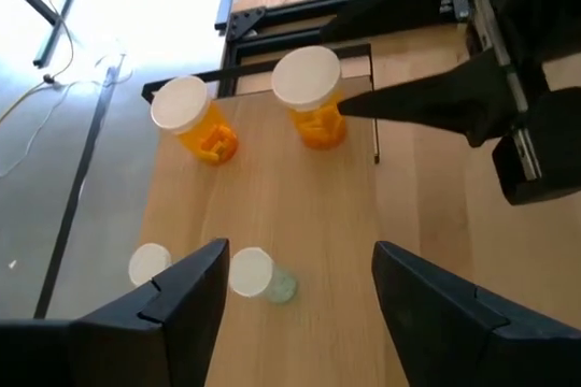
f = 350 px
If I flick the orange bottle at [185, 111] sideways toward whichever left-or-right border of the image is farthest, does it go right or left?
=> right
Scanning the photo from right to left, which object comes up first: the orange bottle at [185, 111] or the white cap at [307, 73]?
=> the white cap
